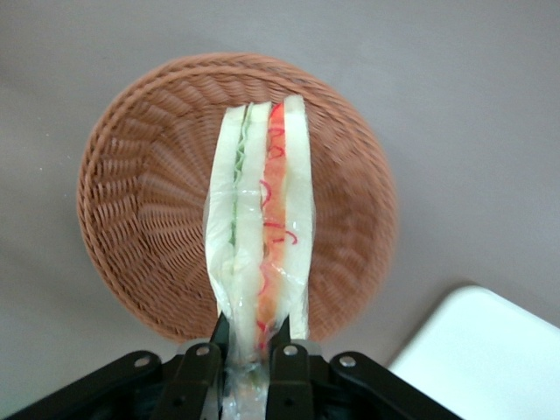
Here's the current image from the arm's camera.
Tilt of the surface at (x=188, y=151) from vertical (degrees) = 83
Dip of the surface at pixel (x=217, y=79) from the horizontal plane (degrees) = 62
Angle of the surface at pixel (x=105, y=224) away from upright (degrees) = 32
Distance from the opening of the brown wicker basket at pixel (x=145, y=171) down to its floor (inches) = 1.8
